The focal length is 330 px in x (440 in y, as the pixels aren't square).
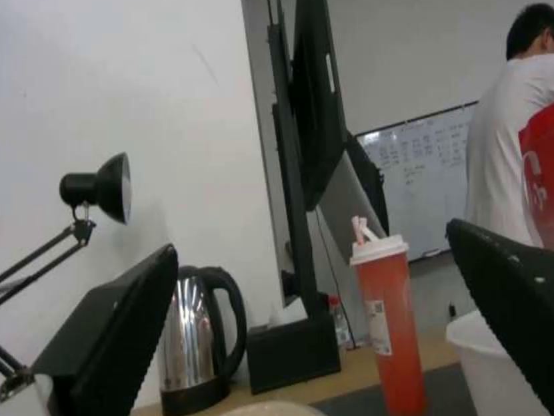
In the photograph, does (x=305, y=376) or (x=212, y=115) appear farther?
(x=212, y=115)

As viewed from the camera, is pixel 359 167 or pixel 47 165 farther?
pixel 359 167

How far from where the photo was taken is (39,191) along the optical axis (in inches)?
34.49

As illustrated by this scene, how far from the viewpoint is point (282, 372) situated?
728 millimetres

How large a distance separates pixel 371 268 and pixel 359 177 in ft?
3.945

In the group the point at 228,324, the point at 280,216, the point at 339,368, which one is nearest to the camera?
the point at 339,368

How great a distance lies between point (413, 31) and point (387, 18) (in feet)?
0.800

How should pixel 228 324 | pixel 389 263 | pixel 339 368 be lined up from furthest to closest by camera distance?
pixel 228 324, pixel 339 368, pixel 389 263

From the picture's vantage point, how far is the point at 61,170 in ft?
2.894

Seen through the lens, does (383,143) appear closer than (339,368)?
No

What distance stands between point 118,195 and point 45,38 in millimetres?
510

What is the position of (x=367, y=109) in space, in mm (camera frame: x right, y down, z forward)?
(799, -644, 2816)

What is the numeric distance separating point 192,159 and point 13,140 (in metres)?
0.488

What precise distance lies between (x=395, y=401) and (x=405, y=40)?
2.905m

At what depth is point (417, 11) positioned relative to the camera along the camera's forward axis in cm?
286.8

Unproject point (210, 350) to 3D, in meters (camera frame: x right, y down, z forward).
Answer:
(-0.155, 0.249, 0.744)

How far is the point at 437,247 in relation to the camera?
278.0cm

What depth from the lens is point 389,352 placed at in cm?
46.7

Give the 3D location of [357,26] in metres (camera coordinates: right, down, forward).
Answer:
(0.714, -1.212, 2.857)

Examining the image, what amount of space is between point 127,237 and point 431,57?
285.6cm

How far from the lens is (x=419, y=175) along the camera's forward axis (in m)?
2.802

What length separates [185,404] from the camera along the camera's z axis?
70.0 centimetres

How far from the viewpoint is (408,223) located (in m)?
2.799
